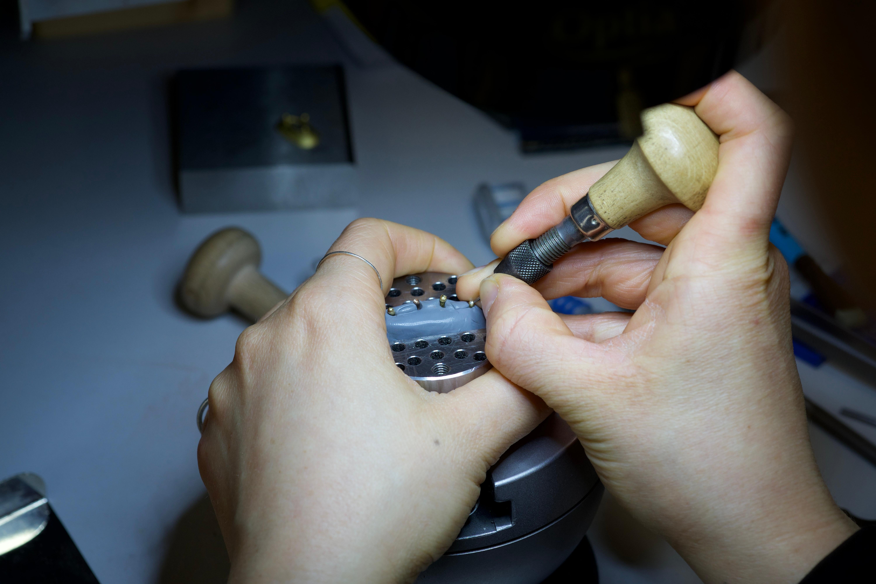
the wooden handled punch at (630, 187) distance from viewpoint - 27 cm.
